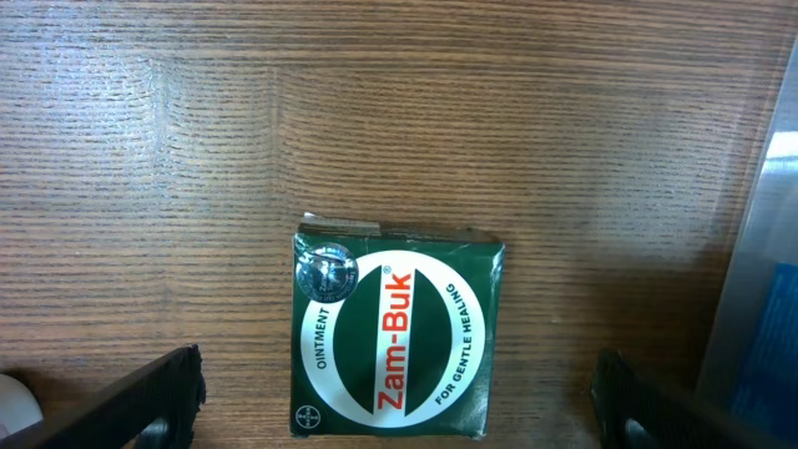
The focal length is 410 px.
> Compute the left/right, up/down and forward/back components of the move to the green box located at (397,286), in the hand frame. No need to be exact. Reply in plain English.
The fingertips will meet the green box located at (397,286) after a gripper-frame move of 0 cm right, 0 cm up and 3 cm forward.
